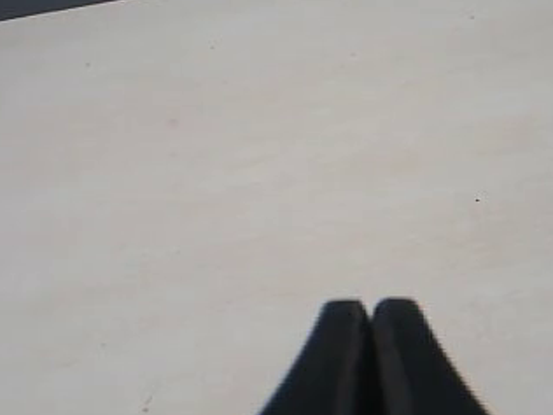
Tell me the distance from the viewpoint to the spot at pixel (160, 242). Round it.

about 44 cm

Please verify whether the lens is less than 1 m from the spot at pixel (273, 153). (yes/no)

yes

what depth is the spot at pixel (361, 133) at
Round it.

about 49 cm

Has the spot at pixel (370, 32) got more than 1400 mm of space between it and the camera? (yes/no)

no

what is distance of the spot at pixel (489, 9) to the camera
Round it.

about 58 cm

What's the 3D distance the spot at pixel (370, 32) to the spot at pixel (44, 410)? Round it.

about 33 cm

